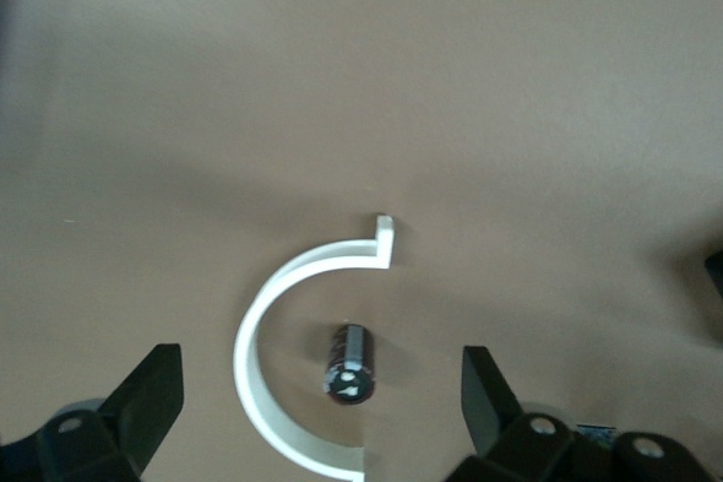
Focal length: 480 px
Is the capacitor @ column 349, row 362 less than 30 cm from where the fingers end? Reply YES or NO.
YES
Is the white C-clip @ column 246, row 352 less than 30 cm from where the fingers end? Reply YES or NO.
YES
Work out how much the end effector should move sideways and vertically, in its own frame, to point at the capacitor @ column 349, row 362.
right by 0.9 cm, then down by 4.4 cm
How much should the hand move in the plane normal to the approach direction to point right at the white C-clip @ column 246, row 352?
left by 5.6 cm, then down by 5.0 cm
